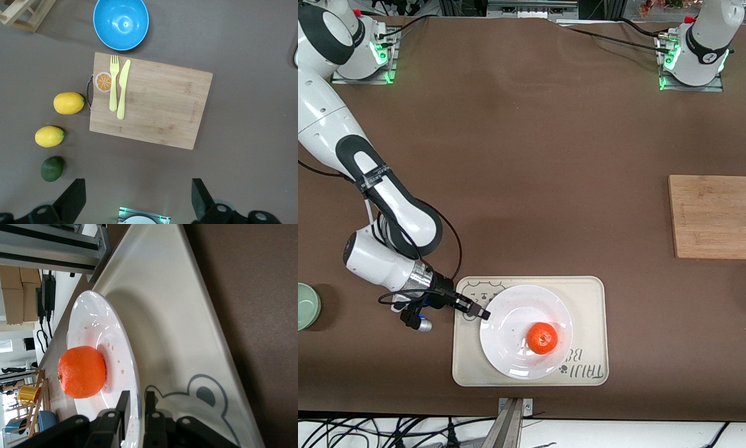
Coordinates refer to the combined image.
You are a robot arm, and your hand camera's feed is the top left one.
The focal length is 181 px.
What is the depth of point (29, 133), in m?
0.59
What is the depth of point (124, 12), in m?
0.46
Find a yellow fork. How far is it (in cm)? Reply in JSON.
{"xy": [113, 84], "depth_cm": 50.8}
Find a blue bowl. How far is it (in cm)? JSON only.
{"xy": [121, 23], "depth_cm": 46.8}
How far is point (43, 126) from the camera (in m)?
0.58
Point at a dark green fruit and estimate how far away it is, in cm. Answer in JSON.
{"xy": [52, 168], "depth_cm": 56.0}
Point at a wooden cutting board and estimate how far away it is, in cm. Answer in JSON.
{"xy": [153, 107], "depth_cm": 52.8}
